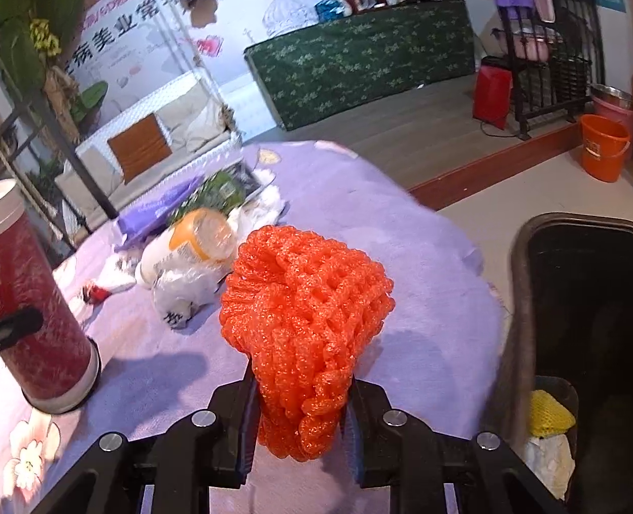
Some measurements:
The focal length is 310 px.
Compute the norm of the vector from the round table near (426, 281) to the spot at pixel (407, 317). Measure in cm.
Answer:
3.0
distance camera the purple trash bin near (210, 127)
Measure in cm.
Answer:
can't see any purple trash bin
